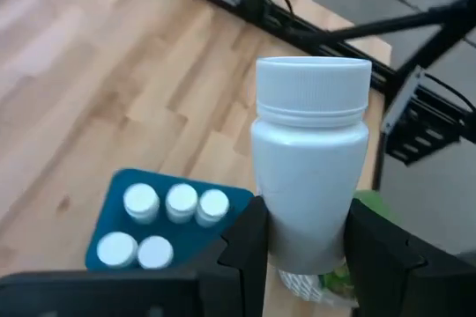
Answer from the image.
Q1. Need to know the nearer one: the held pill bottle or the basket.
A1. It's the held pill bottle.

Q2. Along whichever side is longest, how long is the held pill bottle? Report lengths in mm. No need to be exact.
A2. 73mm.

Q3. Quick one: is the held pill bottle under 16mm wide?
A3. No.

